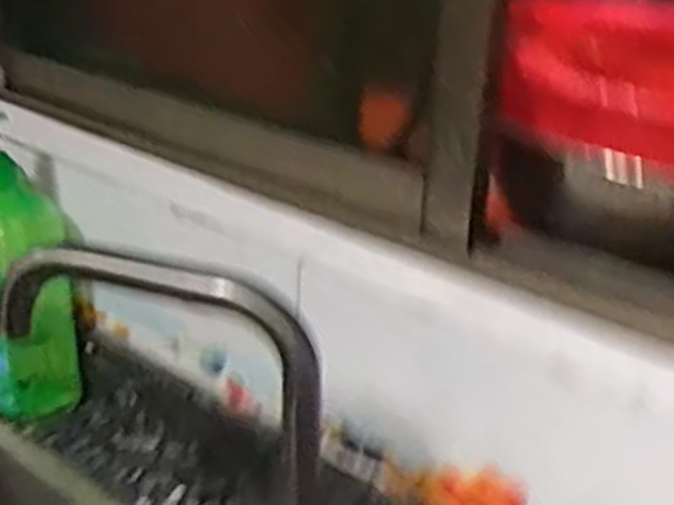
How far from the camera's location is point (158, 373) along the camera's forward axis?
32.14 inches

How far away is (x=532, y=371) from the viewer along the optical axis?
1.852 feet

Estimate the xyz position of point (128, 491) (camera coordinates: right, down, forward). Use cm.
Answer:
(-17.1, 19.6, 76.7)

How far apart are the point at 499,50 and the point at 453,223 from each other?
0.437 ft

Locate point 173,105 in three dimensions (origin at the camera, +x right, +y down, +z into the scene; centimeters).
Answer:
(-15.1, -13.5, 85.8)

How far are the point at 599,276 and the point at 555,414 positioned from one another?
112 millimetres

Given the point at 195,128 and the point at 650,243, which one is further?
the point at 195,128

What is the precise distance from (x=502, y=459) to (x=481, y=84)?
0.808 feet

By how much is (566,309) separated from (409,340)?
0.106m

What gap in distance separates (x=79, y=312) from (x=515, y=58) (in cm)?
45.2

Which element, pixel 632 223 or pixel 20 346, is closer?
pixel 632 223

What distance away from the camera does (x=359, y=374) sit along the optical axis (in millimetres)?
677

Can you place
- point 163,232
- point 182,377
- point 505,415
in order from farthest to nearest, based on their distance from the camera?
point 182,377, point 163,232, point 505,415

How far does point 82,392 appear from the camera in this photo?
2.847 ft

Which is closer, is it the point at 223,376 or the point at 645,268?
the point at 645,268

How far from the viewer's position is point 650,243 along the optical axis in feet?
2.072

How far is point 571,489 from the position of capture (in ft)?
1.936

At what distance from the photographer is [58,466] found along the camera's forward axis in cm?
80.6

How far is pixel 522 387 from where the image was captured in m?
0.576

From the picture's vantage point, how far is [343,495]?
0.710 m

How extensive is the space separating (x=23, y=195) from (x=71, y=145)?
7.3cm

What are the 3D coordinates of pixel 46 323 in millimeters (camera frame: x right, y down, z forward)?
(-259, 64, 832)

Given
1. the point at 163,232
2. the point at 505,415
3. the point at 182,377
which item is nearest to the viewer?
the point at 505,415
